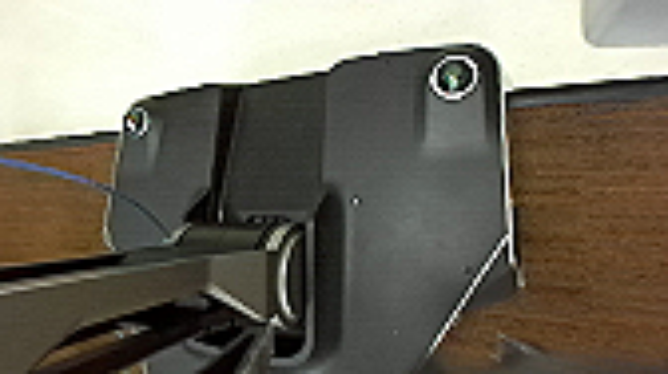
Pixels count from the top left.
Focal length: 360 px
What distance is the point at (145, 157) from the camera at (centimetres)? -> 63.0 cm.
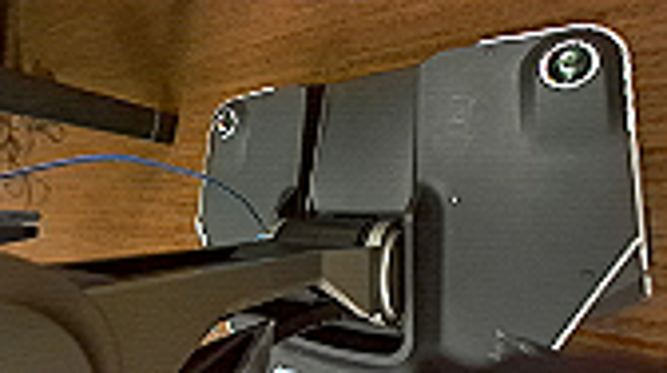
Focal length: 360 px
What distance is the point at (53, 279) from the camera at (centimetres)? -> 13.9 cm.
